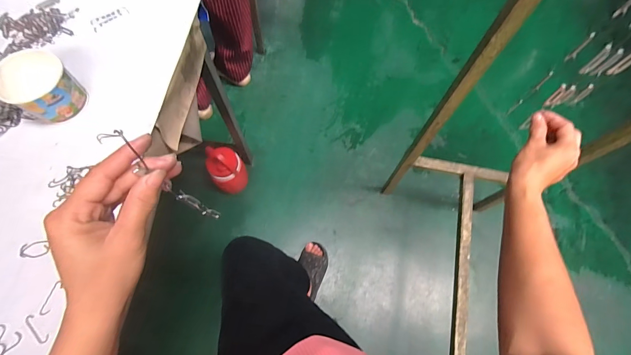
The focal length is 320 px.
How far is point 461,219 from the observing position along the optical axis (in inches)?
35.99

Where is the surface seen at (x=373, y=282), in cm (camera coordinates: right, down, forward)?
(21.2, 38.4, 116.2)

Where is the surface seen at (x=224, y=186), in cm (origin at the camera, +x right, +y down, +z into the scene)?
(-33.9, 3.3, 118.0)

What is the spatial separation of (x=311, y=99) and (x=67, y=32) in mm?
961

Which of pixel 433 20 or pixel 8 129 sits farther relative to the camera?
pixel 433 20

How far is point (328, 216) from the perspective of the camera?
49.02 inches

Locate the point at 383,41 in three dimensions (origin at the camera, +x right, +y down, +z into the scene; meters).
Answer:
(0.337, -0.670, 1.566)

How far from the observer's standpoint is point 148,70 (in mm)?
593

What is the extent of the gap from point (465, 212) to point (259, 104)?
0.942 m

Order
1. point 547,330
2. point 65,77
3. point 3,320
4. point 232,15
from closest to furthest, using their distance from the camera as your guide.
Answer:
point 547,330 → point 3,320 → point 65,77 → point 232,15

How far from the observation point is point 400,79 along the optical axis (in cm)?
148.9

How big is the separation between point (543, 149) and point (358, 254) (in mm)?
862

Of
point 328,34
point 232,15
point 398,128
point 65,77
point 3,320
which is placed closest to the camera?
point 3,320

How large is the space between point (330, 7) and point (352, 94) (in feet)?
1.705

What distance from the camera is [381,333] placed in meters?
1.113

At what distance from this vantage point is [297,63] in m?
1.500

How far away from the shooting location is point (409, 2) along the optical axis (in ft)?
5.249

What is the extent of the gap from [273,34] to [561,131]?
1.375 m

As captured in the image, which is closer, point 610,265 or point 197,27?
point 197,27

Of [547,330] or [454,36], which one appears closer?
[547,330]

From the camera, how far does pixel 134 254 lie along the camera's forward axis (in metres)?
0.232

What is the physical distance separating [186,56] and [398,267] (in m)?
1.004

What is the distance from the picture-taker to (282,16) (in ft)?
5.125
